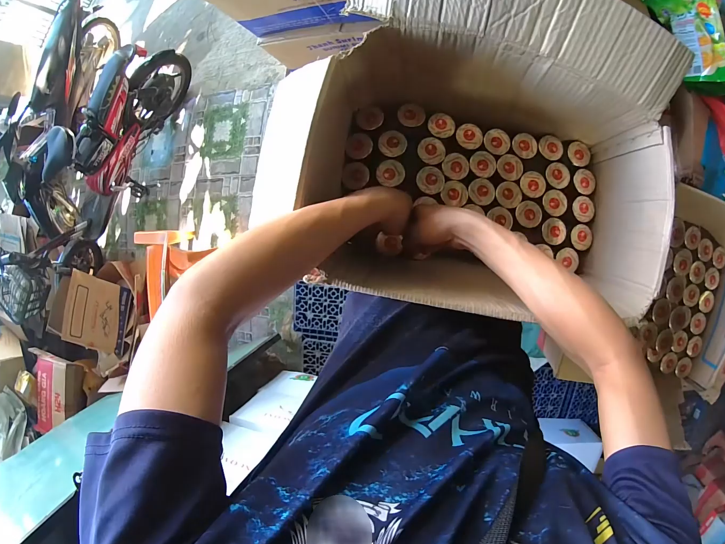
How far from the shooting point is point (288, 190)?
1.174 ft

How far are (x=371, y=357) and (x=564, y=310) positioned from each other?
0.196 meters

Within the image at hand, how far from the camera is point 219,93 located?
1.532m

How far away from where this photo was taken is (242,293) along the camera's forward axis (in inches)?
9.55

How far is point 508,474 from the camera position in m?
0.175

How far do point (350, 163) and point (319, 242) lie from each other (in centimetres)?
30.1

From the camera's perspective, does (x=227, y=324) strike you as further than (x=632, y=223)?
No

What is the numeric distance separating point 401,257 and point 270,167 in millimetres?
270

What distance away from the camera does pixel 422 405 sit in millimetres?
242

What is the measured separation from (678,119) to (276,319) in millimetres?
1719

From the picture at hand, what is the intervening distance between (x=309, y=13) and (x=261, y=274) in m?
0.513

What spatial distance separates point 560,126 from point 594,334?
40.2 cm

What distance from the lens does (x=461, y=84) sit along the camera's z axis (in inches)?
17.63

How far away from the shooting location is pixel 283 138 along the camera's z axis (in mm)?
373

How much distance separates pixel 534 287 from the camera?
31.0 centimetres

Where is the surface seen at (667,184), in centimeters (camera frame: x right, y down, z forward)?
(39.6, -12.6, 28.2)

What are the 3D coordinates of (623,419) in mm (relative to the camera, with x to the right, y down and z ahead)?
(214, 120, 187)

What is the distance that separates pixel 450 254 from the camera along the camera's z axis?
1.939ft

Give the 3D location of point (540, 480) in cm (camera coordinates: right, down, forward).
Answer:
(12.0, 14.3, 16.8)
